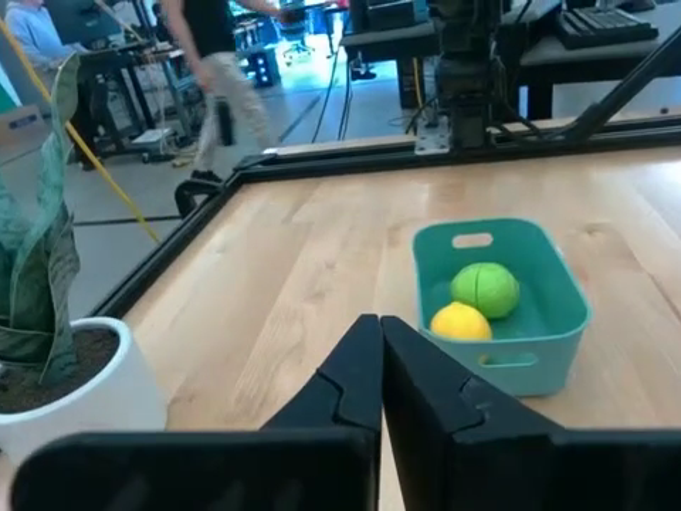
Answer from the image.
- estimated 3D distance, the surface at 386,30 to the surface at 651,388: 102 centimeters
- camera depth of the surface at 656,382: 29 centimeters
- camera range to the surface at 651,388: 29 centimeters
